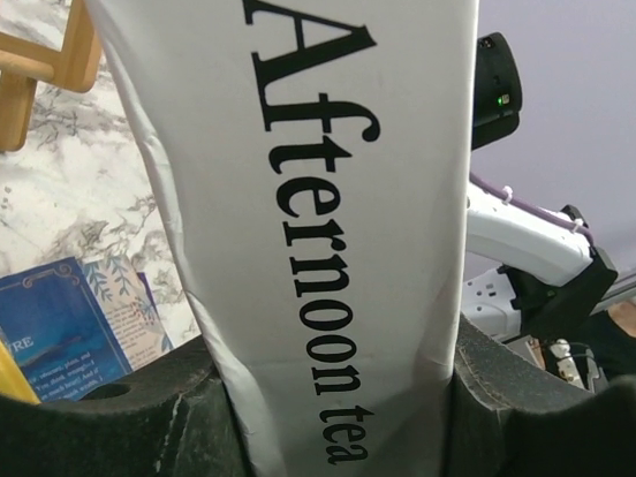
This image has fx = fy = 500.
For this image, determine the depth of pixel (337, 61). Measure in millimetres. 64 mm.
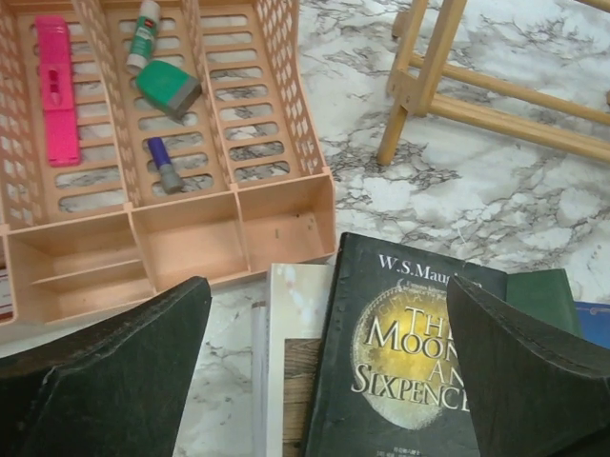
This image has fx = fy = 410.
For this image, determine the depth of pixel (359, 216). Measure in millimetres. 450 mm.
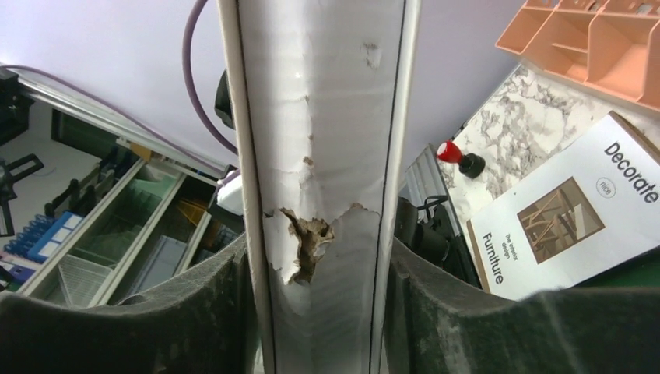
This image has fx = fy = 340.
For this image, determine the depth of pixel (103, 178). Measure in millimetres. 2512 mm.
